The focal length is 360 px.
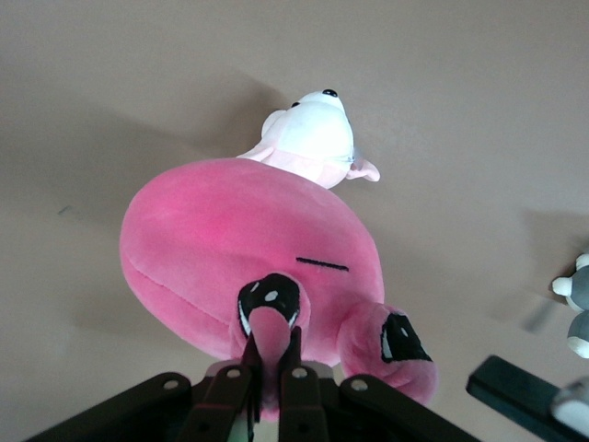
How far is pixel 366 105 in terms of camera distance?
52.6 centimetres

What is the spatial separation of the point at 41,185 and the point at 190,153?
0.630 feet

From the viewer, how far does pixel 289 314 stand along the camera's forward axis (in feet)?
0.501

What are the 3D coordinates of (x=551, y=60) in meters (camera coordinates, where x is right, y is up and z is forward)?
(0.415, 0.269, 0.577)

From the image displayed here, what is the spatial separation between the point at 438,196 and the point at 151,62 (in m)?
0.484

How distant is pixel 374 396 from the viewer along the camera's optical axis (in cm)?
10.4

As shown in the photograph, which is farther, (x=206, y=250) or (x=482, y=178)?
(x=482, y=178)

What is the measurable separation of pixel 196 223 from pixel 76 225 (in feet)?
1.205

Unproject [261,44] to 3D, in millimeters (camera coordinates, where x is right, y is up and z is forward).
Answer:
(-46, 235, 462)

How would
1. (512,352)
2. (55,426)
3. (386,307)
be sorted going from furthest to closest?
(512,352) > (386,307) > (55,426)

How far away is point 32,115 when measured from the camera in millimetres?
426

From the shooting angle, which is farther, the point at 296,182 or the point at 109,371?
the point at 109,371

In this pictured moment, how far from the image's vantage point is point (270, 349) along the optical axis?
0.135 m

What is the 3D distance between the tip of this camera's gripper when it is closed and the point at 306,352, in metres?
0.030

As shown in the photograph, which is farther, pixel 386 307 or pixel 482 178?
pixel 482 178

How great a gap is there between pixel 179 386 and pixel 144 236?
0.385 ft

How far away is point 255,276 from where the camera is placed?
192mm

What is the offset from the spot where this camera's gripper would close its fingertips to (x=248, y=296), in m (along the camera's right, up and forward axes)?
(-0.011, 0.031, -0.006)

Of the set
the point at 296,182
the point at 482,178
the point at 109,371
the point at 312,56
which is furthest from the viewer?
the point at 482,178

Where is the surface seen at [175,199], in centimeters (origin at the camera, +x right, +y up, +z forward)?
(-7.3, 1.5, 21.4)

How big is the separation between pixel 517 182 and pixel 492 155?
0.086 metres

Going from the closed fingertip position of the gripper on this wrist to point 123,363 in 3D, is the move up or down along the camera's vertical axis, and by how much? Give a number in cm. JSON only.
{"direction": "down", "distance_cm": 16.2}

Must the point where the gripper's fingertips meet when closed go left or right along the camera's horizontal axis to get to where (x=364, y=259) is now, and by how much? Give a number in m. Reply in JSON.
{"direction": "right", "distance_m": 0.050}

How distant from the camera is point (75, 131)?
17.45 inches

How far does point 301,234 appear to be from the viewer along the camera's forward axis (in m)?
0.204

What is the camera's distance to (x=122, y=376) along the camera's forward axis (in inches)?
22.91

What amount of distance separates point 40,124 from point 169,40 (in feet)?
0.618
